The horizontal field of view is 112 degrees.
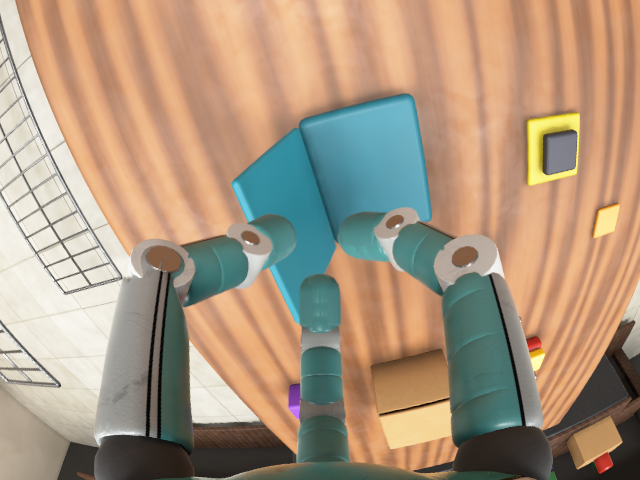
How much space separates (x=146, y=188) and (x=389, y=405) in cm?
43.0

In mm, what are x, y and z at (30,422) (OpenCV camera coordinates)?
(-3714, 2342, 2547)

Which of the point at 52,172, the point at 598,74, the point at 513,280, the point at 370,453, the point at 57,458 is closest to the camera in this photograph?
the point at 598,74

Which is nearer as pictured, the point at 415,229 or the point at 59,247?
the point at 415,229

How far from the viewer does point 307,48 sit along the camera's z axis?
25.5 cm

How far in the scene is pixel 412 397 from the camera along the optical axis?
427 millimetres

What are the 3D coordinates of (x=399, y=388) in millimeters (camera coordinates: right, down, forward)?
(119, 222, 446)

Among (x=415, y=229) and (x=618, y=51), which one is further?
(x=618, y=51)

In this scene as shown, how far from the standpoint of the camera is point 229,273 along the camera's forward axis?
0.093 meters

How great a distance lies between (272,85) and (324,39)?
6.3 centimetres

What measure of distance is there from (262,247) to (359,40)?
237 millimetres

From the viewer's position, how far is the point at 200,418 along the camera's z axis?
2.116 meters

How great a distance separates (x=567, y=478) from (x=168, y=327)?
256.8 cm

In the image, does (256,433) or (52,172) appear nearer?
(52,172)

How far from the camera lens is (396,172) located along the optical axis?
30.3 centimetres

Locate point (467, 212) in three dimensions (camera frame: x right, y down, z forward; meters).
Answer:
(0.169, -0.031, 0.348)

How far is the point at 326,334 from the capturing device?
13.3cm

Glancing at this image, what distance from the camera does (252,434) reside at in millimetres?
2069

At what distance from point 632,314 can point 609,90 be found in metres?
2.629

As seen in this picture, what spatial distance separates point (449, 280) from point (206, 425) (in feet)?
8.930

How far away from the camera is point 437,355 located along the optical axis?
472 mm

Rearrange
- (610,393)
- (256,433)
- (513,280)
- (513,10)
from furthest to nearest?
(256,433) → (610,393) → (513,280) → (513,10)

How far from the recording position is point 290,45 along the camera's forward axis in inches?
9.96
